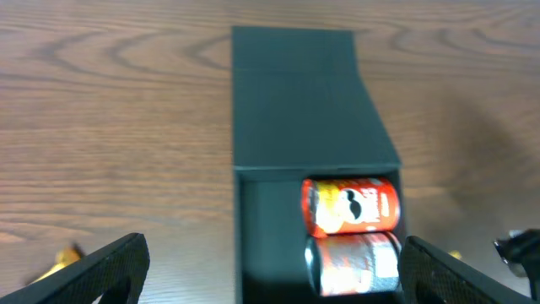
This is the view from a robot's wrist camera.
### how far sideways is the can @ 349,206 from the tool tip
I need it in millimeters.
Right 90 millimeters

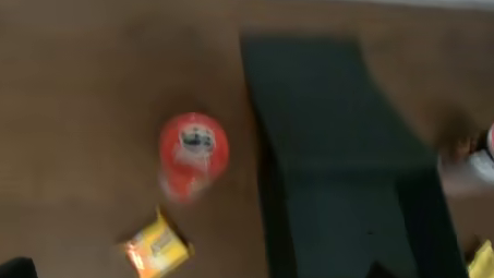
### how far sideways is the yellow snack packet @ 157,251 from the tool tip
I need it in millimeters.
Left 45 millimeters

